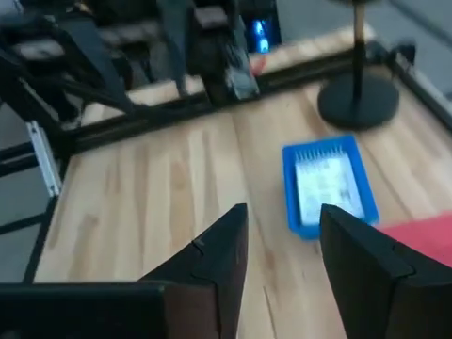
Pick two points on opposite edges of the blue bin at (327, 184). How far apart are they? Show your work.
Actual size ≈ 11.6 cm
Edges: (285, 195), (367, 180)
Size in the image = sqrt((367 - 285)^2 + (195 - 180)^2) = 83 px
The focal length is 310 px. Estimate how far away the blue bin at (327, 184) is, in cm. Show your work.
Depth = focal length * actual size / size in the image = 310 * 11.6 / 83 = 43.3 cm
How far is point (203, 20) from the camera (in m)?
0.268
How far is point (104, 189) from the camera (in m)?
0.595
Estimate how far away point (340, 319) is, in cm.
36.8
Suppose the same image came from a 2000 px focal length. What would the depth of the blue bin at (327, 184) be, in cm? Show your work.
Depth = focal length * actual size / size in the image = 2000 * 11.6 / 83 = 279.5 cm
